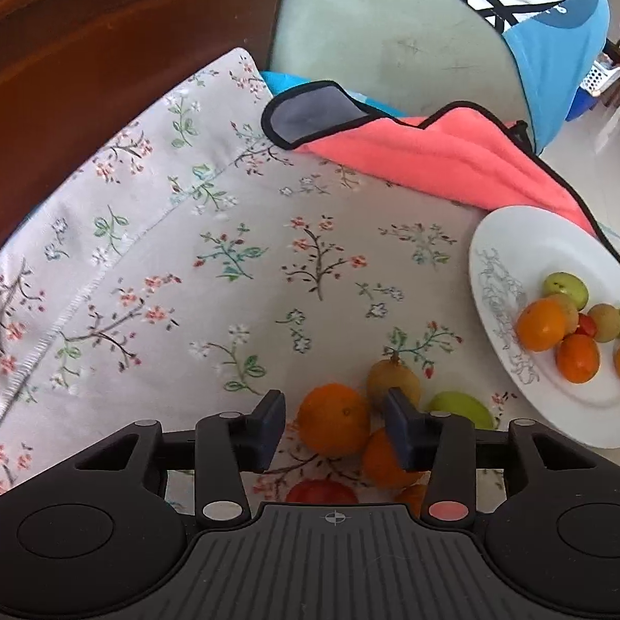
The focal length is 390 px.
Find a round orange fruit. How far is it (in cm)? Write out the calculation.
Location: (334, 416)
Edges: (332, 383), (332, 457)
Span in the image = 457 - 383 = 74 px
True span ≈ 3.3 cm
Distance = focal length × true span / span in the image = 390 × 3.3 / 74 = 17.4 cm
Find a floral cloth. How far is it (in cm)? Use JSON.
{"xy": [202, 268], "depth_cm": 20.7}
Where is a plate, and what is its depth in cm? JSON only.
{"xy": [517, 245], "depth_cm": 27.1}
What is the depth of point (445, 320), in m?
0.23
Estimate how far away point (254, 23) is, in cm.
28.6
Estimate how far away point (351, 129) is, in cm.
25.4
